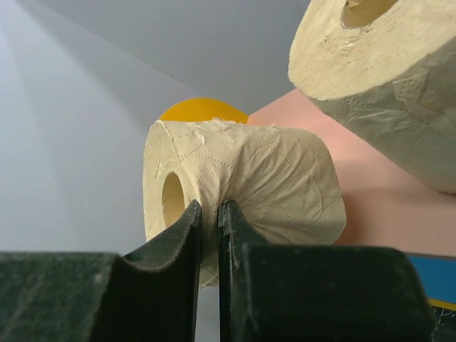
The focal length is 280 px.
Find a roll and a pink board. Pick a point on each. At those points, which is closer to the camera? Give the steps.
Roll: at (276, 170), depth ≈ 15.6 cm
Pink board: at (393, 211), depth ≈ 18.5 cm
Comparison: 15.6 < 18.5
Closer: roll
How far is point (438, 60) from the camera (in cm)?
7.9
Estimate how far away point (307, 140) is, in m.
0.176
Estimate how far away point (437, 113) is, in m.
0.095
